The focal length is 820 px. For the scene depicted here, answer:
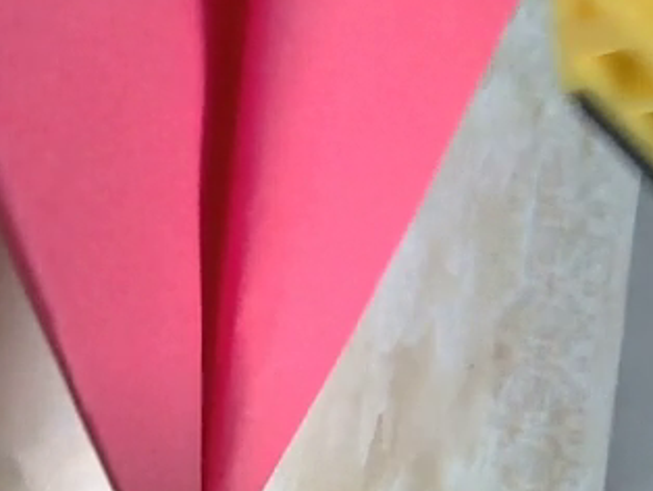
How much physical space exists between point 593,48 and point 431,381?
0.393 ft

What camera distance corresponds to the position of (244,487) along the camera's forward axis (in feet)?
0.234

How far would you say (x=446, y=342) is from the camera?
0.242m

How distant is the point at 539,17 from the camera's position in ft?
0.960

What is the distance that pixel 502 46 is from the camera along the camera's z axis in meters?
0.260

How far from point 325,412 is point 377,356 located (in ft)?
0.088

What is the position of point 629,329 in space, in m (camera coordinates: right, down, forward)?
(0.220, 0.064, 0.640)

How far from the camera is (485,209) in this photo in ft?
0.857

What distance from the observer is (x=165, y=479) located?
63mm

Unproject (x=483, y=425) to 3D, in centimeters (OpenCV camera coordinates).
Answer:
(5.3, 6.2, 28.8)

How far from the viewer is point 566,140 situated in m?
0.348

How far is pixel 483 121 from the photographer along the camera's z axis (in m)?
0.252

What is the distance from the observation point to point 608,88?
0.146 meters

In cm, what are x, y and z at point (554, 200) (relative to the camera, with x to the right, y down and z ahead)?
(8.8, -1.7, 34.2)

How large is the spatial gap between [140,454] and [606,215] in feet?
1.353
